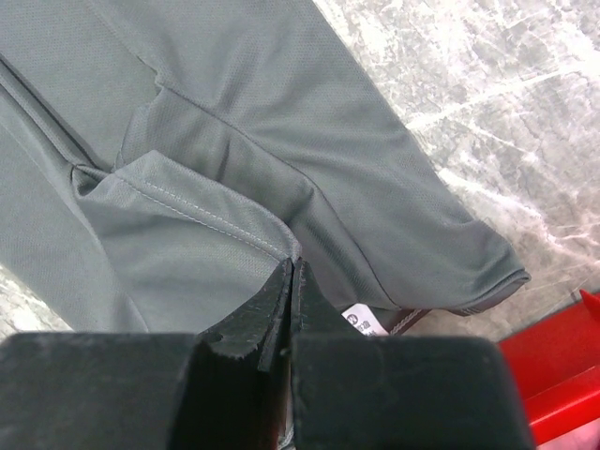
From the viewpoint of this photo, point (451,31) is 194 millimeters away.
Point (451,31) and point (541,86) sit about 59 millimeters from each other.
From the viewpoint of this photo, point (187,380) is 32 millimeters away.
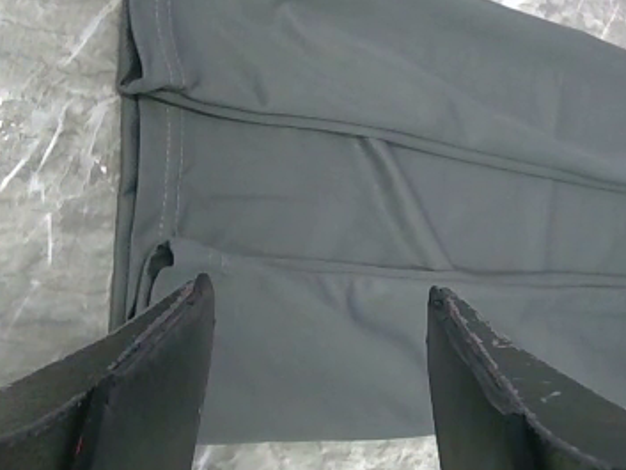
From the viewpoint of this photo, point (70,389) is 90 millimeters away.
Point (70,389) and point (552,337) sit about 377 millimeters from each other.
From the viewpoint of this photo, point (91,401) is 87 millimeters away.
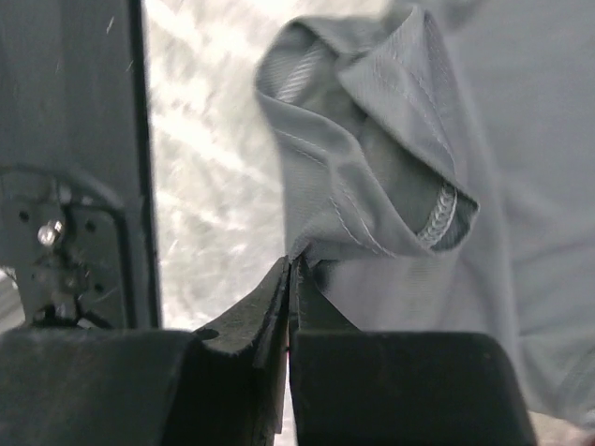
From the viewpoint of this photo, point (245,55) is 169 millimeters away.
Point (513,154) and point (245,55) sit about 131 millimeters from each other.
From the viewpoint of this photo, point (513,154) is 164 millimeters away.
